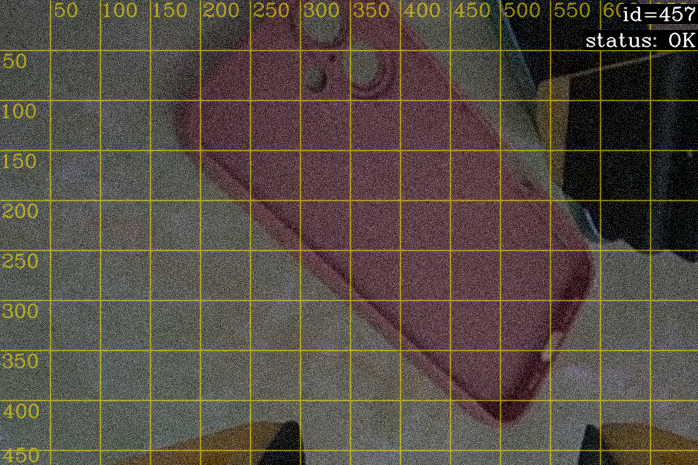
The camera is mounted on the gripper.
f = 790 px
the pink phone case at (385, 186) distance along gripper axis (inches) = 5.5
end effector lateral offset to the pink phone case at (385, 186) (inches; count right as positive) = -0.7
